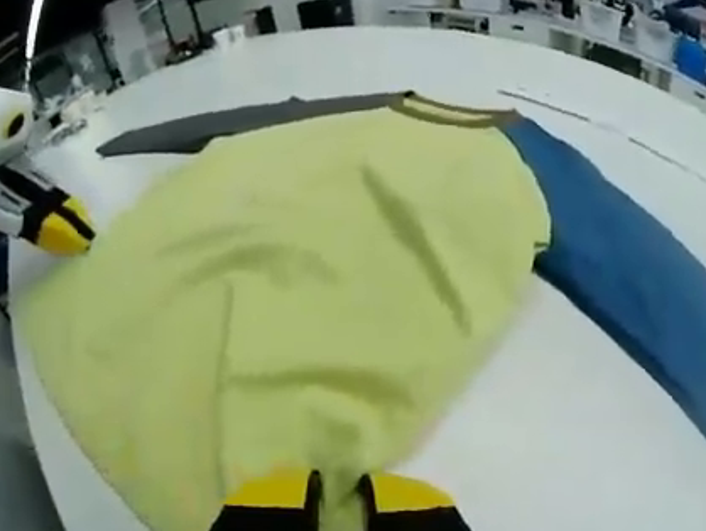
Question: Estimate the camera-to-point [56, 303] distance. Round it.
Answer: About 8 inches.

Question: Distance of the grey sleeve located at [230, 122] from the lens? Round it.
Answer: About 16 inches.

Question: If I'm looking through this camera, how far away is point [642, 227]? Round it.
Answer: About 7 inches.

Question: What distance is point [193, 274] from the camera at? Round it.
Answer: About 8 inches.

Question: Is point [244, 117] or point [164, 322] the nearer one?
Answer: Point [164, 322].

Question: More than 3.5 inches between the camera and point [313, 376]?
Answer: Yes.

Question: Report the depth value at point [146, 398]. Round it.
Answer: About 5 inches.

